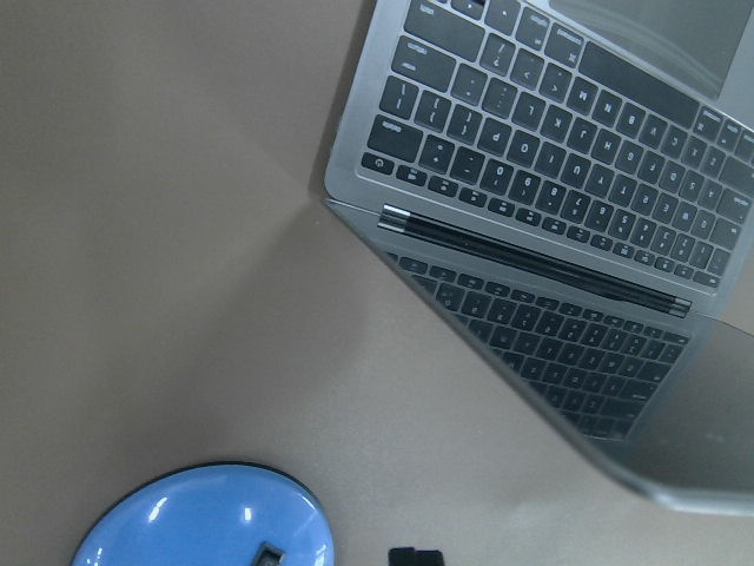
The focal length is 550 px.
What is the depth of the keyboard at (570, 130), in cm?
29.2
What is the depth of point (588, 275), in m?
0.33
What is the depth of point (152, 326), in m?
0.26
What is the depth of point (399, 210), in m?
0.28
